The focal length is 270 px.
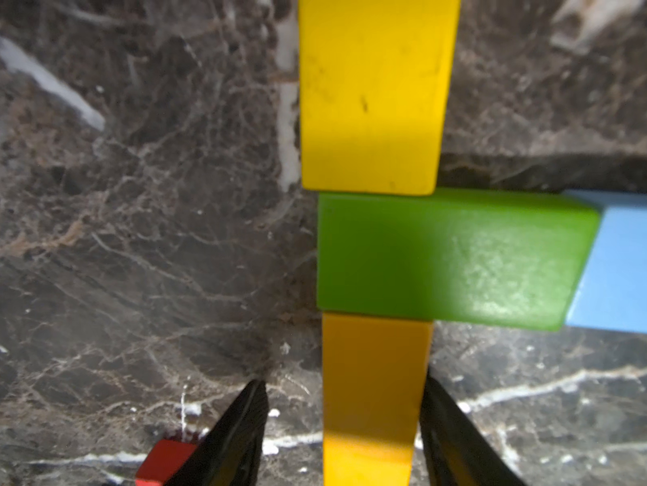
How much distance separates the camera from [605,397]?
0.085m

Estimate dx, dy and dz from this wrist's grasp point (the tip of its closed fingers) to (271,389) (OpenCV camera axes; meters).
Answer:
(-0.025, 0.004, 0.010)

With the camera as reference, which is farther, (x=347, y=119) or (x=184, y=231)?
(x=184, y=231)

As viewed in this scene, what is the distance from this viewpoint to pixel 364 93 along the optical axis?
0.053 m

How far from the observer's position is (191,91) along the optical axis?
0.237 feet

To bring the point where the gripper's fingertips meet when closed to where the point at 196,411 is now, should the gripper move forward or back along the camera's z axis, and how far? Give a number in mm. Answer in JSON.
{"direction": "forward", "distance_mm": 20}

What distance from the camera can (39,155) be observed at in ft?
0.281

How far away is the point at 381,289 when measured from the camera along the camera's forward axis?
6.6 centimetres

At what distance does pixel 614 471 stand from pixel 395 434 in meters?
0.087

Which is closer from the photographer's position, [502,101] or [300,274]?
[502,101]

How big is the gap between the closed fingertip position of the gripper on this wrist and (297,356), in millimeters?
18

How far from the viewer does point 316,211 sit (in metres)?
0.078

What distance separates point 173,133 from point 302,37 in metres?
0.046

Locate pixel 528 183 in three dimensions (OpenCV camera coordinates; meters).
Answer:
(0.053, -0.014, 0.067)

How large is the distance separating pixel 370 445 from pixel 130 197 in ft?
0.339

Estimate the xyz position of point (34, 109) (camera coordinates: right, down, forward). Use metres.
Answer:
(-0.082, -0.036, 0.081)

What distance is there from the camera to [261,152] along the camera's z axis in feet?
0.246

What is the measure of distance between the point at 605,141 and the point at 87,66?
13.2 cm

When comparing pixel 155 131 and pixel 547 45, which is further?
pixel 155 131

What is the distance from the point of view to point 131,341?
10.8cm

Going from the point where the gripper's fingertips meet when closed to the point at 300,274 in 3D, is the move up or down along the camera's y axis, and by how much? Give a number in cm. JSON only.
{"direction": "up", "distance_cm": 3.9}

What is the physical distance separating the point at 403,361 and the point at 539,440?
0.230 ft

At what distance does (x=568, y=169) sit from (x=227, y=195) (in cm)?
9.1

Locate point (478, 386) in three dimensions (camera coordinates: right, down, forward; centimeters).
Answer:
(5.3, 4.6, 9.1)

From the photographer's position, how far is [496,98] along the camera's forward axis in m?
0.062
